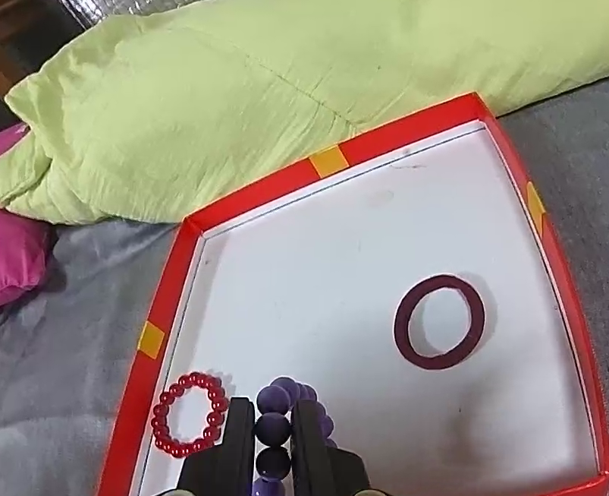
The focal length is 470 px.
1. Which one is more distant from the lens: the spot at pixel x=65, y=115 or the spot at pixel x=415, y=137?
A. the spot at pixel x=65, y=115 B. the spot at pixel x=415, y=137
A.
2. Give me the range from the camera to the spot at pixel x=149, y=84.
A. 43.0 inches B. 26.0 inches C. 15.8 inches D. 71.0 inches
C.
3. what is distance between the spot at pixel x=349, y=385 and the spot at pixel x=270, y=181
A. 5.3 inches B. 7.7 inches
B.
